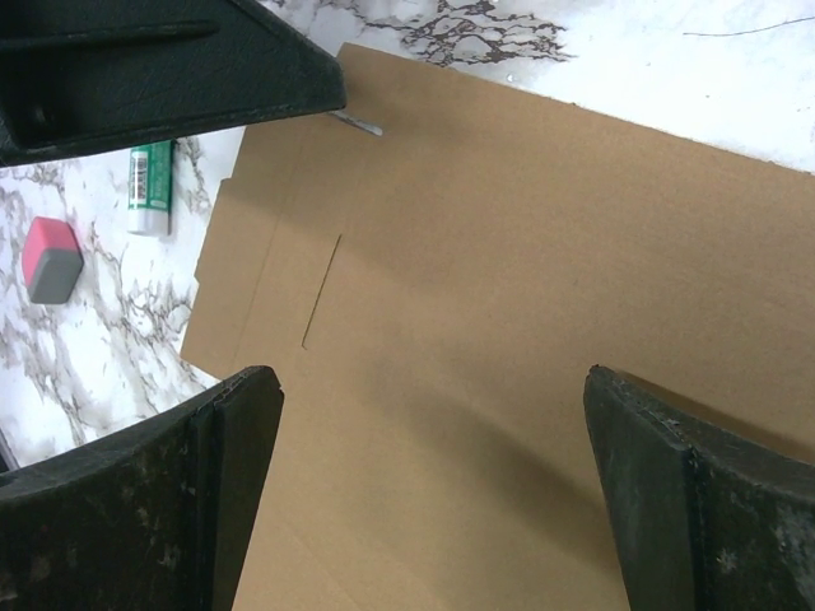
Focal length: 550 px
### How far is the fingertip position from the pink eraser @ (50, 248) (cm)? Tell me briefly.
approx 34.1 cm

